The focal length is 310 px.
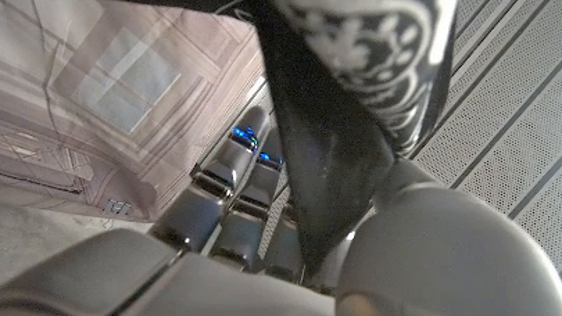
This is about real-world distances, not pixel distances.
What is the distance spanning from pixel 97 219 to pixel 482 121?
1272 mm

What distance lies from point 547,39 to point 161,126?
1320mm

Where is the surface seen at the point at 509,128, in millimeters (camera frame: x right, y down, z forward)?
(807, -96, 1029)

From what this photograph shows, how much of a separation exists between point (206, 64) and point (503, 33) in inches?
46.20

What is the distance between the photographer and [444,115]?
1.178 metres

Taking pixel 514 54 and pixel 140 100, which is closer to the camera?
pixel 140 100

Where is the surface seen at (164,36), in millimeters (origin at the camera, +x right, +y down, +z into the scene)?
(-200, -191, 600)

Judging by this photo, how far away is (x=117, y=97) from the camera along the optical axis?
25.32 inches

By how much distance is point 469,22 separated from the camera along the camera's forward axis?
1284mm

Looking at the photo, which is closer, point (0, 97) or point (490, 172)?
point (0, 97)

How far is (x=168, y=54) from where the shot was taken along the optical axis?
61.8 cm

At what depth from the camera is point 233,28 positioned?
2.123ft

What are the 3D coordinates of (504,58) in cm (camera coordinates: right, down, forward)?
(84.7, -34.3, 114.0)

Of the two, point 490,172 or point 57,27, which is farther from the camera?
point 490,172

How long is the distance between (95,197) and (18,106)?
0.727 feet

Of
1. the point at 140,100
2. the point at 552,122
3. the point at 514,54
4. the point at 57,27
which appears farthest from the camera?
the point at 514,54

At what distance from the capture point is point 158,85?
64.3cm

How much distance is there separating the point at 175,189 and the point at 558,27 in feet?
4.570

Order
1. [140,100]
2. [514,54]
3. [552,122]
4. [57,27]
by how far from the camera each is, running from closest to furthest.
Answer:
[57,27], [140,100], [552,122], [514,54]

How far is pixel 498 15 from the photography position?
1.227m

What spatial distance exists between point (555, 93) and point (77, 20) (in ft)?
4.375

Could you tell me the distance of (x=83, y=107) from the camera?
0.644 m

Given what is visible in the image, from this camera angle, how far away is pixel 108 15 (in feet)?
1.869
